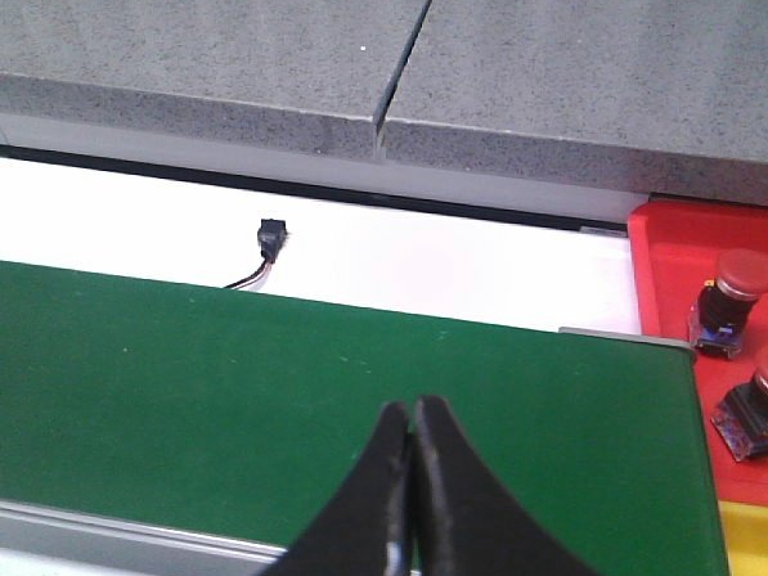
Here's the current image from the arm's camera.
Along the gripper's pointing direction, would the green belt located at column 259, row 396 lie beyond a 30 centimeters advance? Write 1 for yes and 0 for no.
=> 0
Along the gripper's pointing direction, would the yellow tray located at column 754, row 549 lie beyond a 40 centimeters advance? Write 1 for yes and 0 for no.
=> 0
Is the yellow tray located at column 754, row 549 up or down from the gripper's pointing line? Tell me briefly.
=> It's down.
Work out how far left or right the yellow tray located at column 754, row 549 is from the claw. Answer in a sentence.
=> The left/right gap between the gripper fingers and the yellow tray located at column 754, row 549 measures 7.4 inches to the right.
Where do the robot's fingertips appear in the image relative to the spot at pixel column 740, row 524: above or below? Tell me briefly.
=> In the image, the robot's fingertips are above the spot at pixel column 740, row 524.
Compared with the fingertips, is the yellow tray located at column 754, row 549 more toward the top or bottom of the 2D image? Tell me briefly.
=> The yellow tray located at column 754, row 549 is nearer the bottom of the 2D image than the fingertips.
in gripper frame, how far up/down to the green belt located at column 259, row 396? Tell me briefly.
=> Go 4.4 inches down.
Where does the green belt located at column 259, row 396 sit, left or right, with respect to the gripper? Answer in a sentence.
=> To reach the green belt located at column 259, row 396, the hand has to go left.
